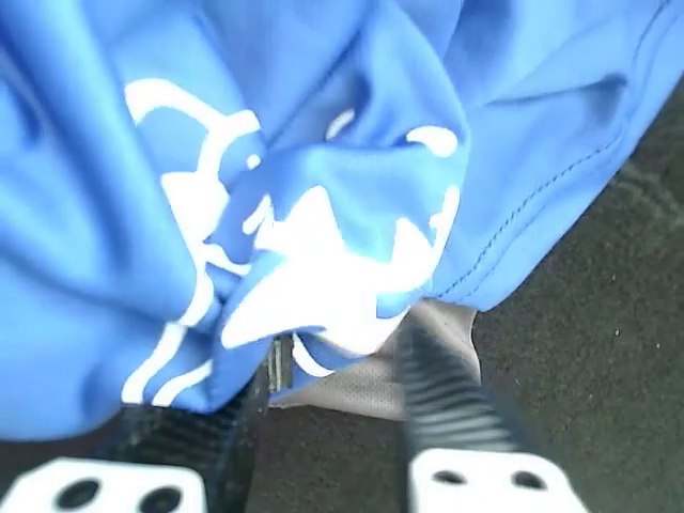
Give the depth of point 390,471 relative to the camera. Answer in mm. 218
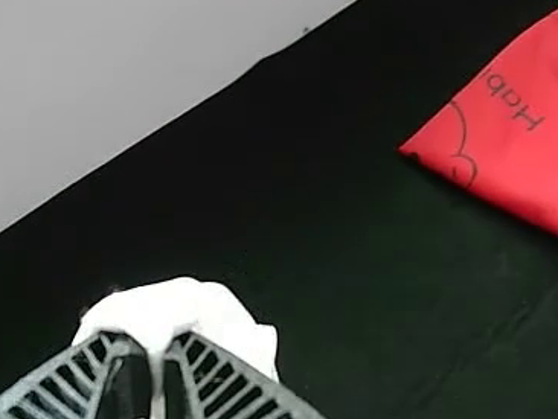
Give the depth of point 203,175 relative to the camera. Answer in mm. 603
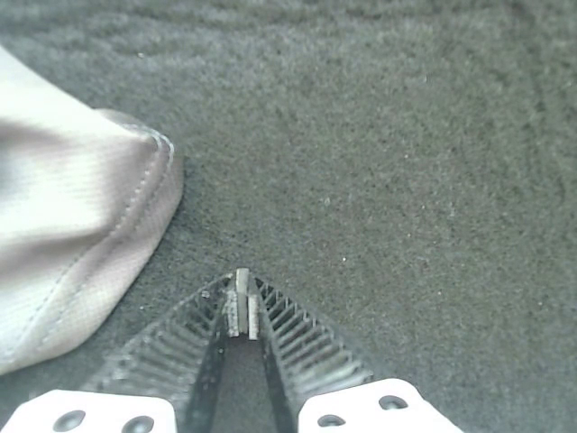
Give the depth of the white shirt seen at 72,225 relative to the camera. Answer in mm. 117
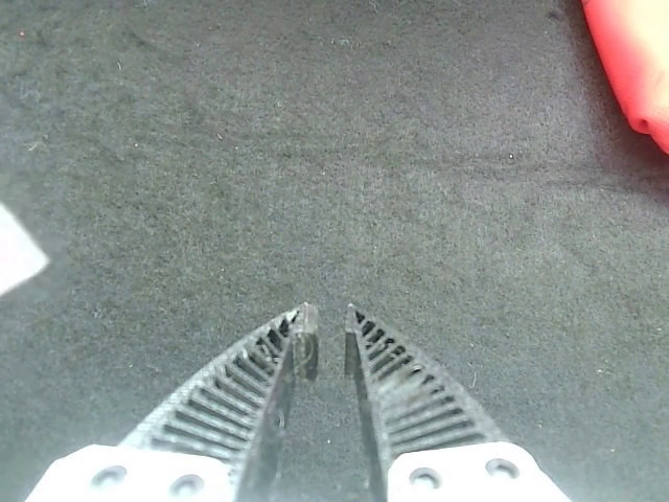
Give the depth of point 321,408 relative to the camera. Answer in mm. 159
